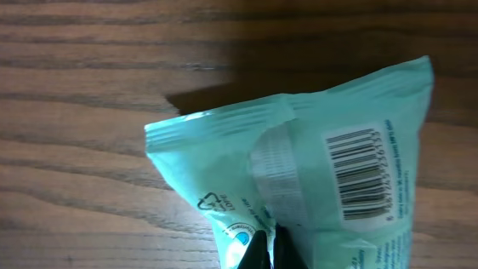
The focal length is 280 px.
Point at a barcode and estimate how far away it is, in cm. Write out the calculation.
Location: (355, 148)
Edge pixels: (335, 179), (387, 167)
Size in the image = sqrt((387 - 335)**2 + (179 - 167)**2) = 53 px
Physical size ~ 1.7 cm
Depth = focal length * physical size / size in the image = 280 * 1.7 / 53 = 9.0 cm
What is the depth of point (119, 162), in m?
0.11
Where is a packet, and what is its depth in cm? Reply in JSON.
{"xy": [298, 161], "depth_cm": 8.9}
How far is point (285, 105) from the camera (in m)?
0.09
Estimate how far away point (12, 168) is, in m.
0.11
